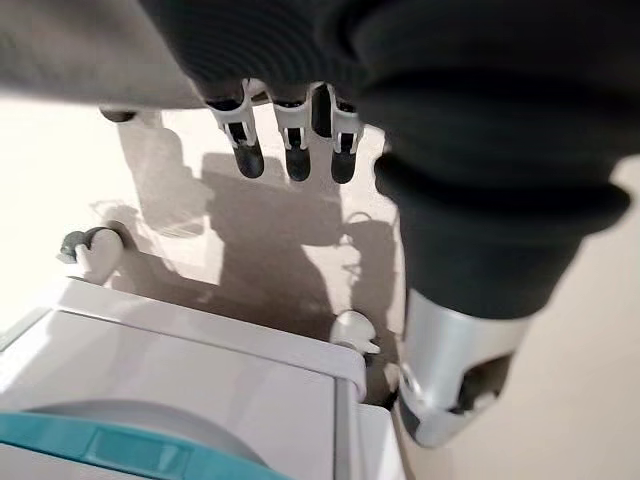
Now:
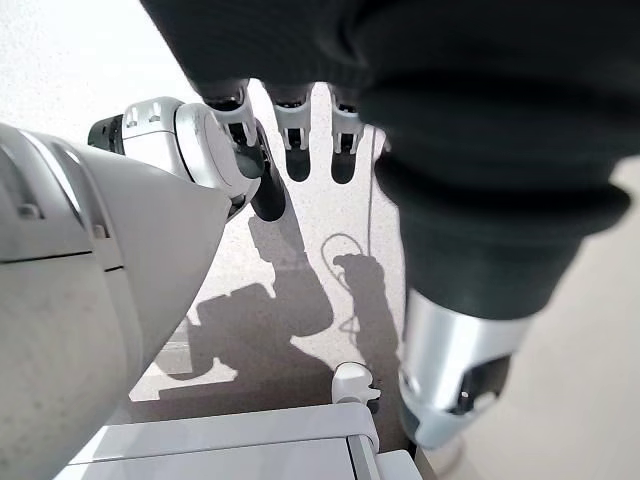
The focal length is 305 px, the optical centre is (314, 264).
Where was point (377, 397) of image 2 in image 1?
[375, 352]
